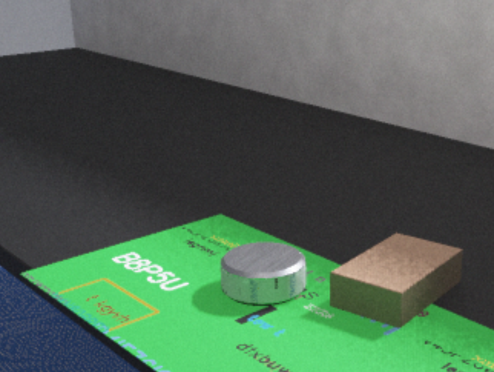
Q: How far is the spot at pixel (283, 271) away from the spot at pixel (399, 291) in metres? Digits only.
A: 0.118
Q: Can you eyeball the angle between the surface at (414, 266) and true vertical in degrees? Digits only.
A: 90
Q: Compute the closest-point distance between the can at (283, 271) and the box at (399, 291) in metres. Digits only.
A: 0.035
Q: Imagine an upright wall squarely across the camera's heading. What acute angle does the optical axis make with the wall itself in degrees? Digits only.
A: 72
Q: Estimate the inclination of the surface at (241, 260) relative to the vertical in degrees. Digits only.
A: 90
